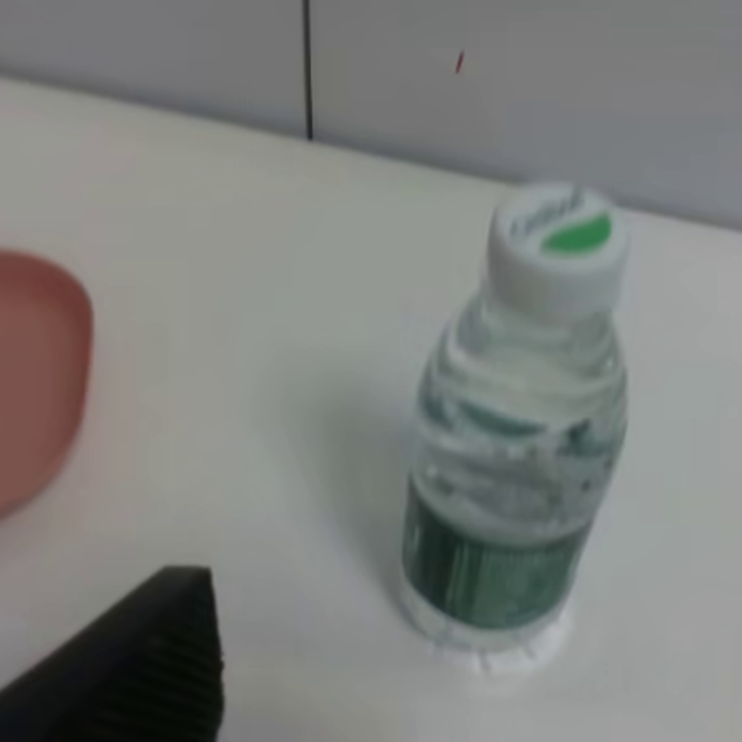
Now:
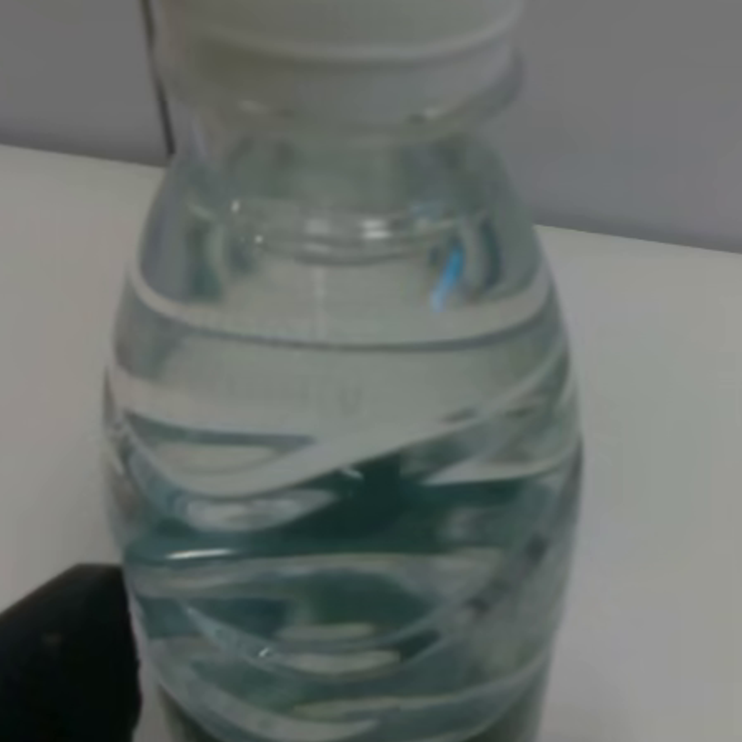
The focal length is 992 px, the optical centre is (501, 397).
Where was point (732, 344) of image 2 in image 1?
[712, 304]
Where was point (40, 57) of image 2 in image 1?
[229, 54]
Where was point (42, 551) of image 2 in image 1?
[273, 419]
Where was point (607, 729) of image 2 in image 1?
[611, 545]
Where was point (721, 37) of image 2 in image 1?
[724, 86]
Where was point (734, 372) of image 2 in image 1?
[710, 325]
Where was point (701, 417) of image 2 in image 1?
[684, 357]
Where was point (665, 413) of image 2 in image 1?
[660, 353]
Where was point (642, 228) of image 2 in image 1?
[656, 207]
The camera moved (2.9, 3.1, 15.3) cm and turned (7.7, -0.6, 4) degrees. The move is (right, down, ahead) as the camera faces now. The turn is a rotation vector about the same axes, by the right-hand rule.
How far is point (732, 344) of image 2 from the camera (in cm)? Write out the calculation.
Match in image 1: (712, 304)
Lens distortion: small
Corrected for the turn = (712, 304) rotated by (-7.7, 0.6, -4) degrees = (720, 423)
Shift in y = 423 - 344 = 79 px
Pixels from centre = 423 - 397 = 26 px
Depth = (focal length * move down - pixels from centre * move ahead) / shift = (992 * 3.1 - 26 * 15.3) / 79 = (3075.2 - 397.8) / 79 = 2677.4 / 79 = 33.9 cm
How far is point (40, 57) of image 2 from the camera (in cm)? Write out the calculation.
Match in image 1: (229, 54)
Lens distortion: small
Corrected for the turn = (229, 54) rotated by (-7.7, 0.6, -4) degrees = (232, 217)
Shift in x = 232 - 40 = 192 px
Pixels from centre = 232 - 501 = -269 px
Depth = (focal length * move right - pixels from centre * move ahead) / shift = (992 * 2.9 - (-269) * 15.3) / 192 = (2876.8 - (-4115.7)) / 192 = 6992.5 / 192 = 36.4 cm
